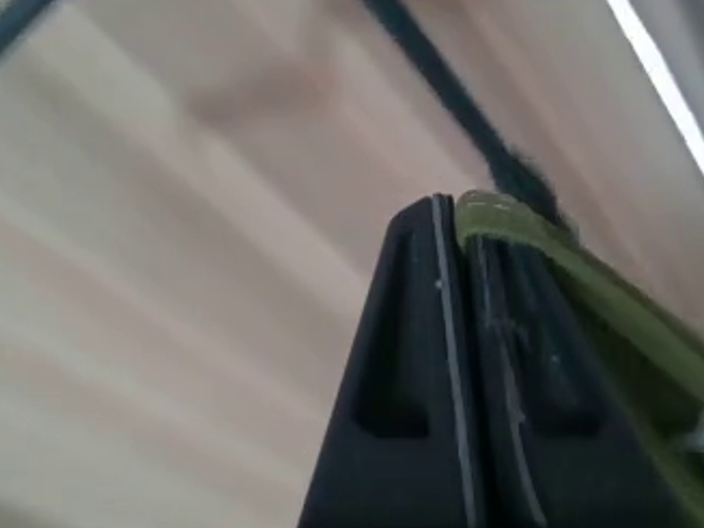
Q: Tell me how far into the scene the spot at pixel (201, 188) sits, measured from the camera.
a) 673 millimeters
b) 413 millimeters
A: a) 673 millimeters
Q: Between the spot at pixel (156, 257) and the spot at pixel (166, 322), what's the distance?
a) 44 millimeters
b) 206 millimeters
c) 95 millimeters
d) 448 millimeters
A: c) 95 millimeters
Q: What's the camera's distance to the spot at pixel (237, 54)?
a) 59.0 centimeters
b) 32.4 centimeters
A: a) 59.0 centimeters
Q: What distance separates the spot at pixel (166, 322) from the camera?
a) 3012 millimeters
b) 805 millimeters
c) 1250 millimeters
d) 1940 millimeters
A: b) 805 millimeters
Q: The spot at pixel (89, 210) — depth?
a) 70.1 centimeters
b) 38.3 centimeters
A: a) 70.1 centimeters
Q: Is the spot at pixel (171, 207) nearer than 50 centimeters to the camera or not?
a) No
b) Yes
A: a) No
